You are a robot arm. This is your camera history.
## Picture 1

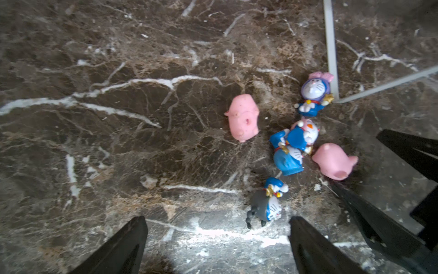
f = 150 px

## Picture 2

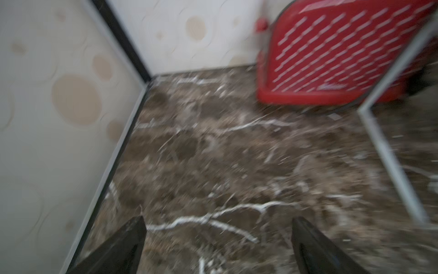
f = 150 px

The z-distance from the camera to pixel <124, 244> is 7.5 centimetres.
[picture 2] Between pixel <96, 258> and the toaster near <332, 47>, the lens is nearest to pixel <96, 258>.
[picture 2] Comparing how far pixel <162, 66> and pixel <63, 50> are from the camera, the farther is pixel <162, 66>.
